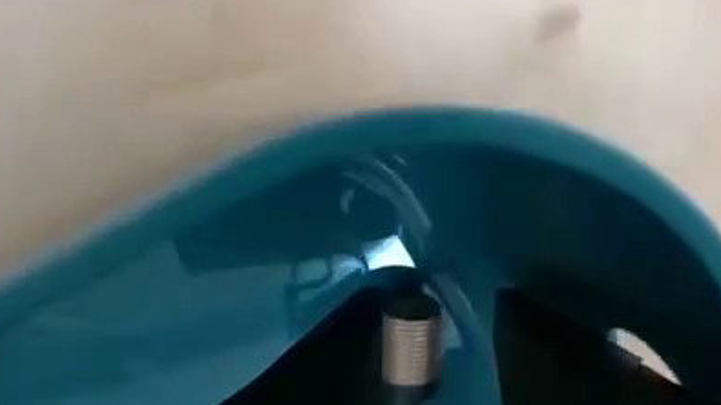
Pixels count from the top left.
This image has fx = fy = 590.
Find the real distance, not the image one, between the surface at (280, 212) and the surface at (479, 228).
4.4cm.

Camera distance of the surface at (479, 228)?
13.1cm.

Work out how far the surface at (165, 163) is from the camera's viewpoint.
11.8cm.

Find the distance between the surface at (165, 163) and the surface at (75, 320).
3.8cm.

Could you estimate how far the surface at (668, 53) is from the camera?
13.0cm.

